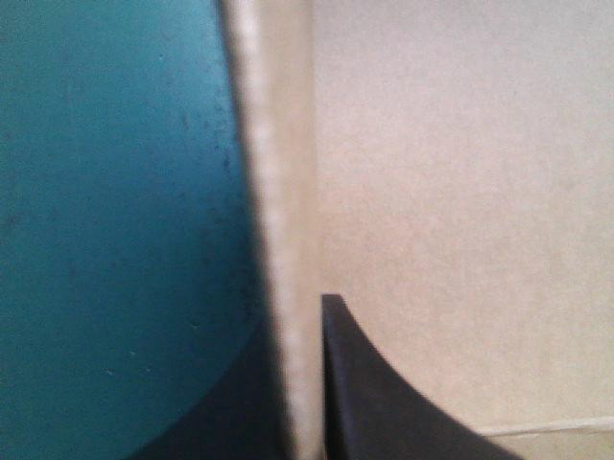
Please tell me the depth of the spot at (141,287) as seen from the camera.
21.6 cm
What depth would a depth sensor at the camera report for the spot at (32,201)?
21.1 cm
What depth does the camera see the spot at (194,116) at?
21.1 cm
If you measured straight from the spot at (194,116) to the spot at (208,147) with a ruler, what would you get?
1.5 cm
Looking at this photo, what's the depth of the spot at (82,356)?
21.8 cm
